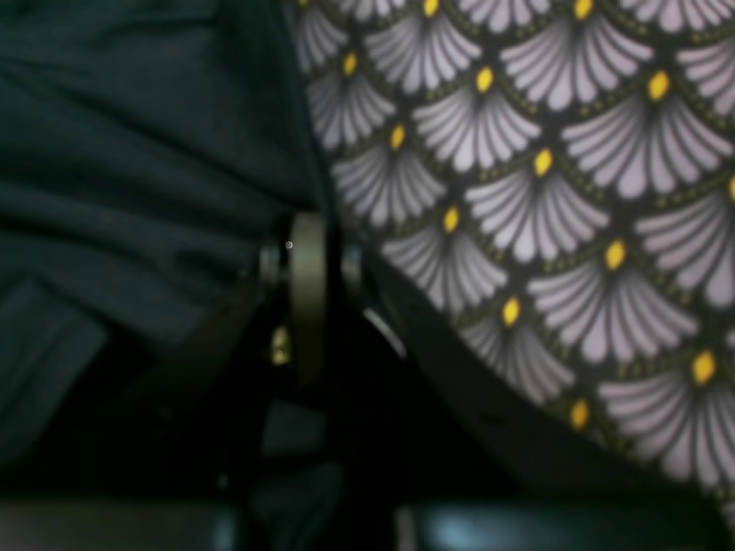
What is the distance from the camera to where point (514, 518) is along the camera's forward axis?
0.038 m

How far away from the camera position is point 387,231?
0.383 feet

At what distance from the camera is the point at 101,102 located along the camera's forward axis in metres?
0.136

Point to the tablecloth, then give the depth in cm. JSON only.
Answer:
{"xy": [602, 229], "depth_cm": 10.5}

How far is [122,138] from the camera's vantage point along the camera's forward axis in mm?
133

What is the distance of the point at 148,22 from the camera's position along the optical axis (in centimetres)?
13.6

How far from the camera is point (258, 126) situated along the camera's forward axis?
0.128 meters

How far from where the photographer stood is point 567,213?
107 millimetres

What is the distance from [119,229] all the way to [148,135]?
33 mm

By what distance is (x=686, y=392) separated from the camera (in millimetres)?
100

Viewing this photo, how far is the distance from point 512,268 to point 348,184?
0.050 metres

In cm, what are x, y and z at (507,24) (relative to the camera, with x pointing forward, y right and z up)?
(11.5, 3.7, 6.6)

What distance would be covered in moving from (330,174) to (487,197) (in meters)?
0.044

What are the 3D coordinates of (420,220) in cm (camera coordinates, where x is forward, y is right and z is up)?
(11.5, 1.4, 1.5)

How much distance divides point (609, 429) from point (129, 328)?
136 mm
